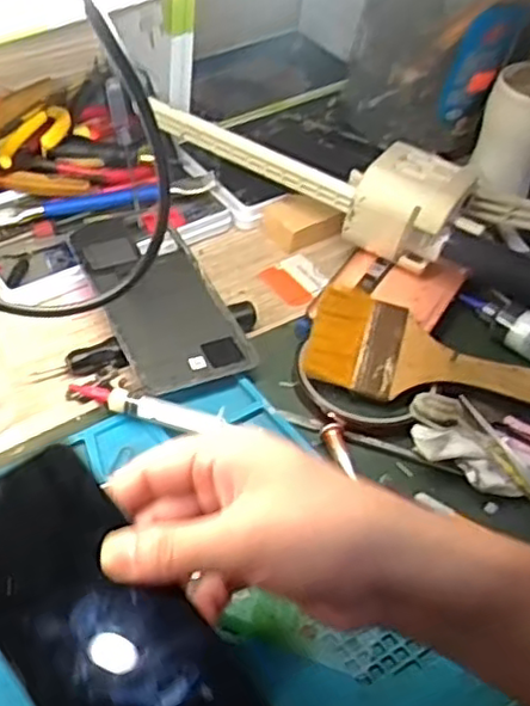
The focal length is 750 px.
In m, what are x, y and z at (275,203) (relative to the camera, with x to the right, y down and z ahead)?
(0.003, -0.101, 0.573)

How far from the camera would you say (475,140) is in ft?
2.051

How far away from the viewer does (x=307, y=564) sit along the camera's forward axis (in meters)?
0.264

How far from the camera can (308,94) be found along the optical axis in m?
0.657

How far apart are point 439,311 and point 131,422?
212 mm

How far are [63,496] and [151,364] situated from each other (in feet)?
0.515

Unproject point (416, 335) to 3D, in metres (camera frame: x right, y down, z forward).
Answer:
(0.088, -0.006, 0.480)

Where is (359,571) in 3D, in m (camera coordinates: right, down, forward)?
(0.034, 0.079, 0.266)

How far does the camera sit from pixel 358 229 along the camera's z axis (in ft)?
1.747

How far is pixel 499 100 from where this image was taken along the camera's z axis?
0.593 m

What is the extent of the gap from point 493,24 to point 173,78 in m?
0.218

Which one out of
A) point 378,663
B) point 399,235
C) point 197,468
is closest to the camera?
point 197,468

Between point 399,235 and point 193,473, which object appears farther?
point 399,235

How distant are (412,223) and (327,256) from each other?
0.071m

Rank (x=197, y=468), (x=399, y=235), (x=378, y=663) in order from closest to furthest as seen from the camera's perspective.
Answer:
1. (x=197, y=468)
2. (x=378, y=663)
3. (x=399, y=235)

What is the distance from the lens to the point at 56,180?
0.553 meters

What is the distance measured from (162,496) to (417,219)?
10.89 inches

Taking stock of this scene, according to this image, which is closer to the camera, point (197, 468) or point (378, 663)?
point (197, 468)

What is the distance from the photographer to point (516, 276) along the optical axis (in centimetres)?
51.4

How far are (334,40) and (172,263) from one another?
341 millimetres

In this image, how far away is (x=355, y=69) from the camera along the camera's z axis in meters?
0.638

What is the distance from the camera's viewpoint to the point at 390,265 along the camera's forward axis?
53.8cm
